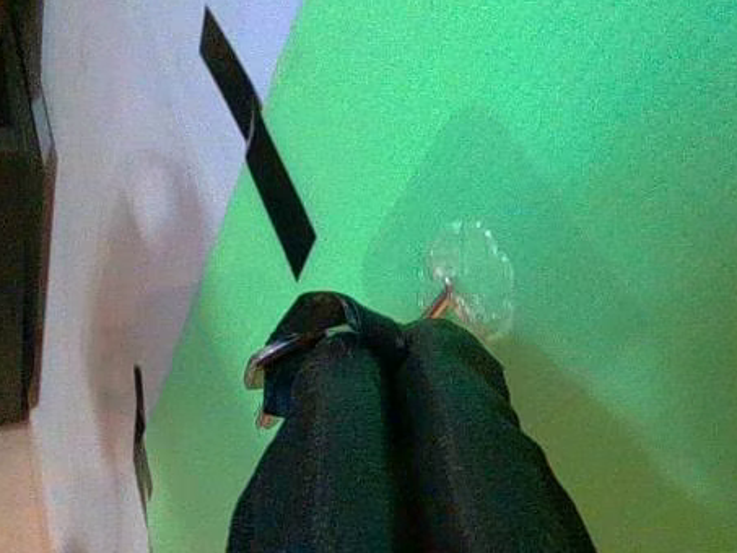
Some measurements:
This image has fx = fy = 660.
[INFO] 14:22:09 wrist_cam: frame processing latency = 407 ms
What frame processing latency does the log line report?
The log line reports a frame processing latency of 407 ms.

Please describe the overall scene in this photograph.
The photograph shows a bright green surface beside a pale area, with a dark gripper extending up from the bottom edge. A clear, roundish item lies just beyond the gripper, and a black strip crosses the boundary between the green and pale areas. Soft shadows fall across the green surface.

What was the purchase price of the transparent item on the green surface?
The price of the transparent item cannot be determined from the photograph.

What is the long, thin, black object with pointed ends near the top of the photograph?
It appears to be a flat black strip, although its exact purpose is unclear.

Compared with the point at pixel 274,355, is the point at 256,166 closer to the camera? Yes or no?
no

